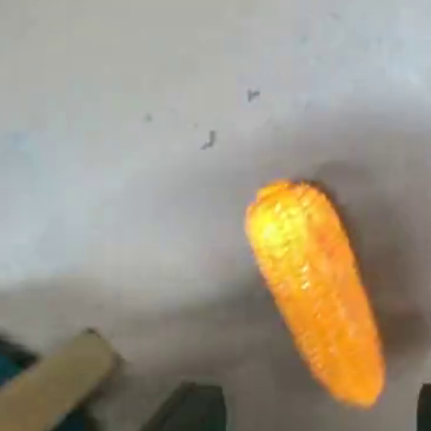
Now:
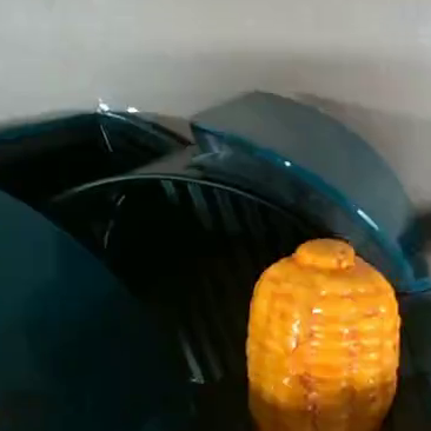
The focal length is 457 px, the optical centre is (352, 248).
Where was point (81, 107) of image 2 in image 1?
out of view
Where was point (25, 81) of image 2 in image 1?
out of view
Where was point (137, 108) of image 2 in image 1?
out of view
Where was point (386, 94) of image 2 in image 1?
out of view
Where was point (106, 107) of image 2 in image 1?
out of view
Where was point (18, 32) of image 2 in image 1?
out of view
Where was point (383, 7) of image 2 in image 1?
out of view
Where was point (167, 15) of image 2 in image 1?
out of view
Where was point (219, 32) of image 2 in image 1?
out of view
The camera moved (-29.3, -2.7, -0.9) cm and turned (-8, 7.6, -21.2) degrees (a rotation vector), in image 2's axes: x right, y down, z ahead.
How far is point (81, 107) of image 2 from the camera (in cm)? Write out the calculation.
Match in image 1: out of view, so can't triangulate
Depth by eye ≈ 28.5 cm
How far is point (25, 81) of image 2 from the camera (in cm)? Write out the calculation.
Match in image 1: out of view, so can't triangulate
Depth by eye ≈ 28.3 cm
